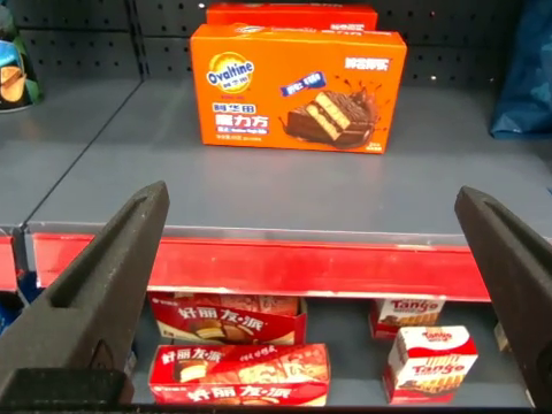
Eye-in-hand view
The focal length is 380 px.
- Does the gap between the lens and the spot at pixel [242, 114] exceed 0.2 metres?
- Yes.
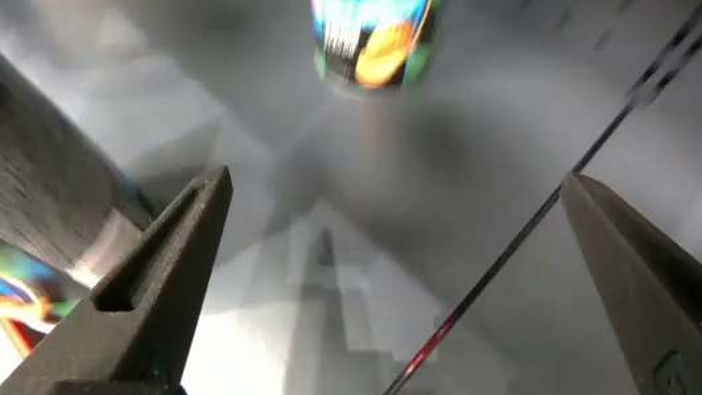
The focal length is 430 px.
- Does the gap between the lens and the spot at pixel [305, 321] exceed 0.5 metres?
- No.
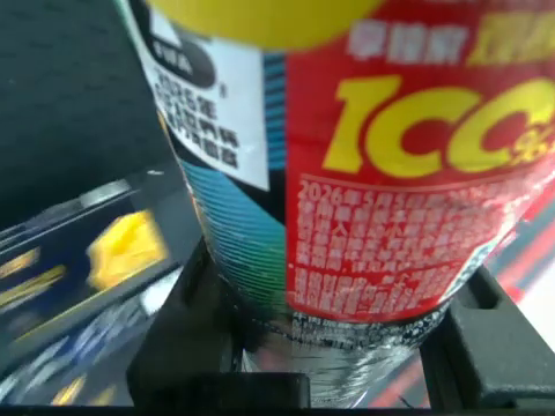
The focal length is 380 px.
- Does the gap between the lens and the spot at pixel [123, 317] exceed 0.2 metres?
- Yes.
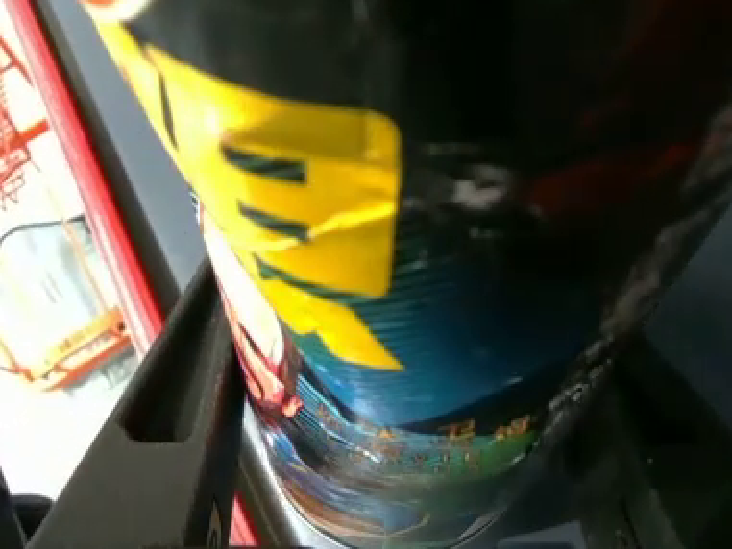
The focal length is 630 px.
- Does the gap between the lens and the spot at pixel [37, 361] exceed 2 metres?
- No.
